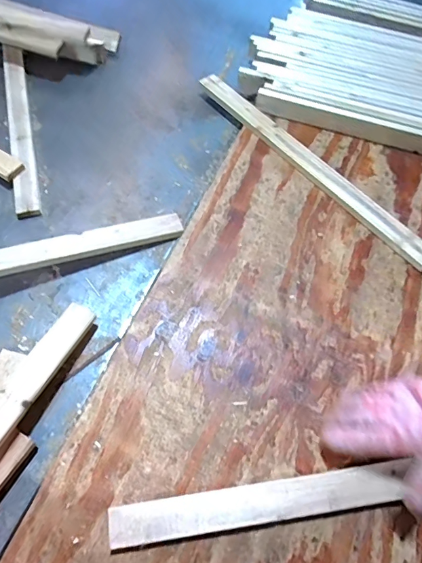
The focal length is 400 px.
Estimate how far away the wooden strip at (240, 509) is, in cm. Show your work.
Endpoints: (107, 530), (402, 481)
True size ≈ 34.2 cm
Apparent size = √((402 - 107)² + (530 - 481)²) = 299 px
Distance from the camera = focal length × true size / apparent size = 400 × 34.2 / 299 = 45.8 cm
